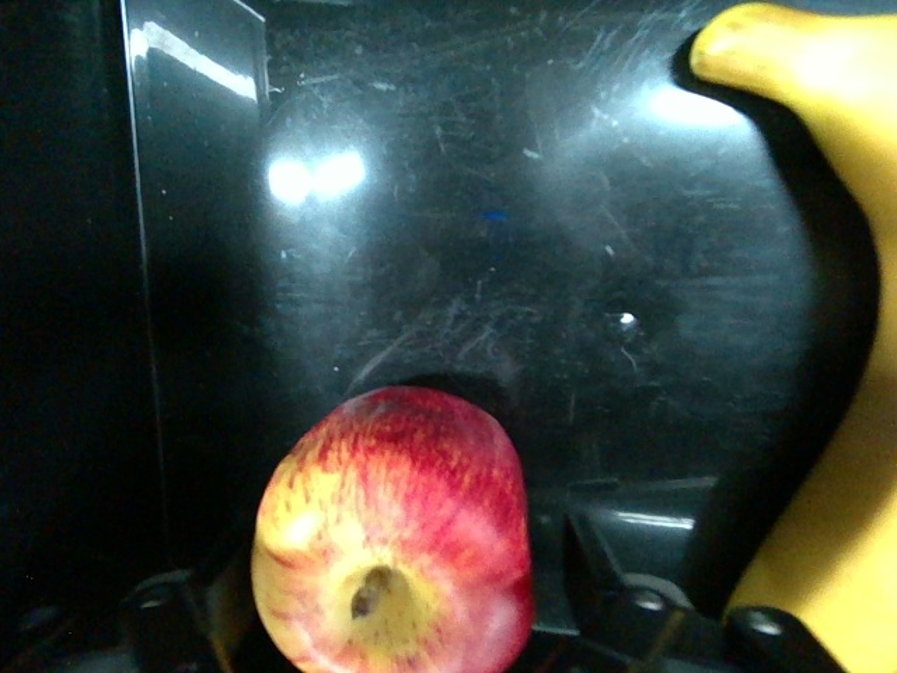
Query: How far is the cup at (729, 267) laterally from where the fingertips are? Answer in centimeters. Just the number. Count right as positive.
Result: cup not visible
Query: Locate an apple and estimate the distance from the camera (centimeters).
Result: (394, 541), 10.9 cm
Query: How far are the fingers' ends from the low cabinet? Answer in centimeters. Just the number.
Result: no low cabinet in this image
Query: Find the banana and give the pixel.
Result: (868, 438)
